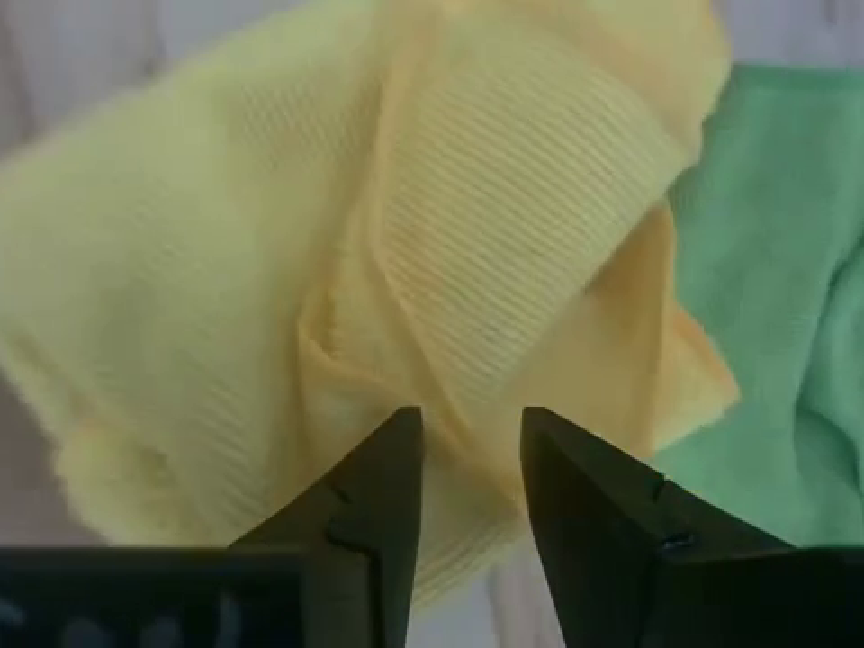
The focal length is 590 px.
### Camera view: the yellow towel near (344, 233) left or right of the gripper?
left

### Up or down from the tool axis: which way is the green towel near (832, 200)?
up

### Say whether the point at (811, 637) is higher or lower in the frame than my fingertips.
Lower.

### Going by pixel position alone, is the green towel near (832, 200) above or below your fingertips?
Above.

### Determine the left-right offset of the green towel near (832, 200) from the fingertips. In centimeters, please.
10.7 right

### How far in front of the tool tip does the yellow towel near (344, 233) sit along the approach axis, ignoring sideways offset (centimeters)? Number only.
2.5

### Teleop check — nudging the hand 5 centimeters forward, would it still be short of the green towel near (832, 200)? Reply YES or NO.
YES.

